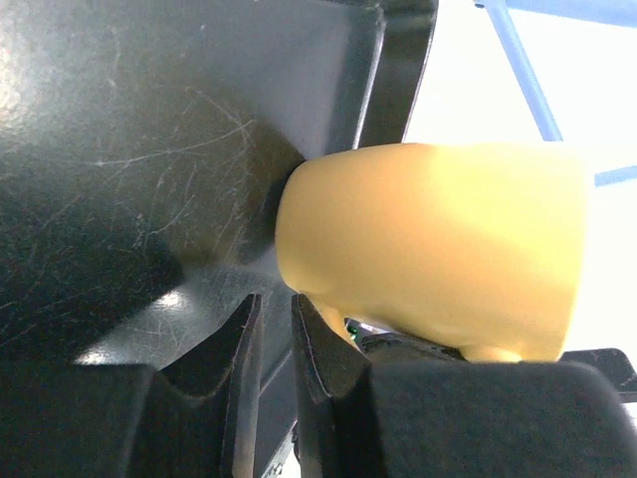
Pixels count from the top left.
Question: Horizontally, relative to the yellow mug at pixel x=430, y=233, is the black tray at pixel x=91, y=131 left or right in the picture?
Answer: Left.

Question: Is the yellow mug at pixel x=430, y=233 narrow enough to fit between the fingers when they open to 0.056 m?
Answer: Nope.

Question: The yellow mug at pixel x=430, y=233 is the target. Does the black tray at pixel x=91, y=131 need to go farther from the camera or closer to it to reach it? Answer with one word.
Answer: Farther.

Question: Quick one: in the image, is the black tray at pixel x=91, y=131 down or up from the yellow mug at pixel x=430, y=233?
Answer: Up.

